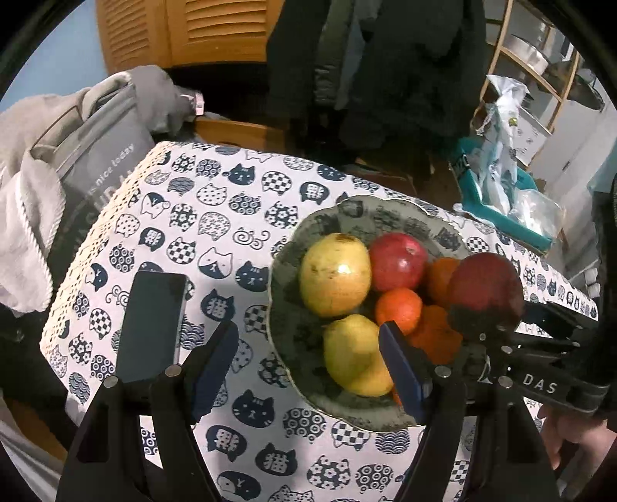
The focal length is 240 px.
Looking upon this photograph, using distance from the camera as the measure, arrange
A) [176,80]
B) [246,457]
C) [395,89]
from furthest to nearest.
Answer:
1. [176,80]
2. [395,89]
3. [246,457]

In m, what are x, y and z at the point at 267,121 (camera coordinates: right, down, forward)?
(-0.118, -0.420, 0.622)

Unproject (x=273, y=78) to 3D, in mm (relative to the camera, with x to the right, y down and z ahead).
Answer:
(-70, -388, 391)

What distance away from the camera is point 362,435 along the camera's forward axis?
185mm

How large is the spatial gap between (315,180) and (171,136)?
522 mm

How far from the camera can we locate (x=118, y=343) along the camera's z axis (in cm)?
18.8

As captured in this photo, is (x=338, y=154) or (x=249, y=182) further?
(x=338, y=154)

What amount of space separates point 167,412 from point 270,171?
0.306m

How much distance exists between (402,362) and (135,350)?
0.819ft

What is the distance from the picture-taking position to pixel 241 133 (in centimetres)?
63.9

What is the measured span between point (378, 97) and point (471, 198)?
0.911ft

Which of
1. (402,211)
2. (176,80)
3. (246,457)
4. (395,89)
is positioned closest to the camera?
(246,457)

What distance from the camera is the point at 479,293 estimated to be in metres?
0.131

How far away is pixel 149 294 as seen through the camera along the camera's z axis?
223 millimetres

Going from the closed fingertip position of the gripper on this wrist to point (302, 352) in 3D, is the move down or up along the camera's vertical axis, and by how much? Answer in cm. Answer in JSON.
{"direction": "down", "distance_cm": 5.6}

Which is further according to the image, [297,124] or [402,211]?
[297,124]

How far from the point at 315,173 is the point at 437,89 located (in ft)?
1.248

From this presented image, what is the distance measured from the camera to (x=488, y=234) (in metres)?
0.288

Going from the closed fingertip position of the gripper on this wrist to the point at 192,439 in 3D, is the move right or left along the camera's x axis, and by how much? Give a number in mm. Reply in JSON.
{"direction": "left", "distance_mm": 32}

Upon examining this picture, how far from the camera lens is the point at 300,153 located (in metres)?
0.741

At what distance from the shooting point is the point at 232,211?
0.944 feet

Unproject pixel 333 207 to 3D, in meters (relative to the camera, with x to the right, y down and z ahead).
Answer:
(0.034, -0.066, 0.291)

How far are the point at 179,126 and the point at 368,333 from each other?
26.62 inches

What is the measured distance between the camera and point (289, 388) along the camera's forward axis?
0.208 metres

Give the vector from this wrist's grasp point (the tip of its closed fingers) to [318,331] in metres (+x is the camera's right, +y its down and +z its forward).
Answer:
(0.012, 0.039, 0.108)

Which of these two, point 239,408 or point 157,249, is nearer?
point 239,408

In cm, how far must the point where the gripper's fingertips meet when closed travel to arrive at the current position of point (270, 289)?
8.3
